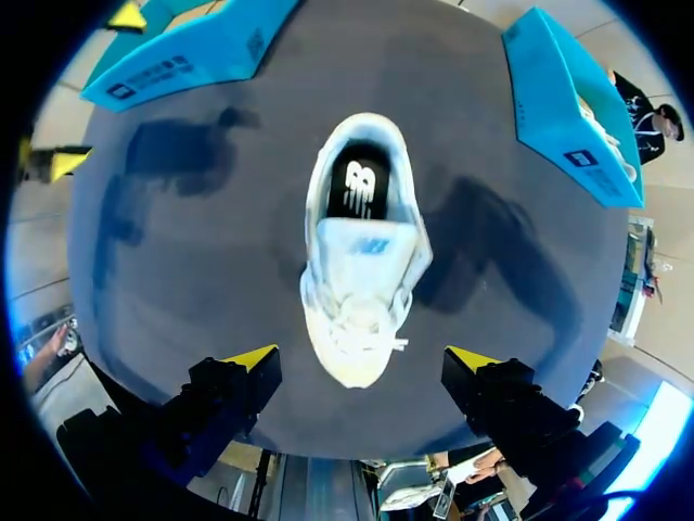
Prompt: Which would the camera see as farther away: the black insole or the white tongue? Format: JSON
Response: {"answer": "black insole"}

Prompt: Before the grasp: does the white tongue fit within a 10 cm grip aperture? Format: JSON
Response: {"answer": true}

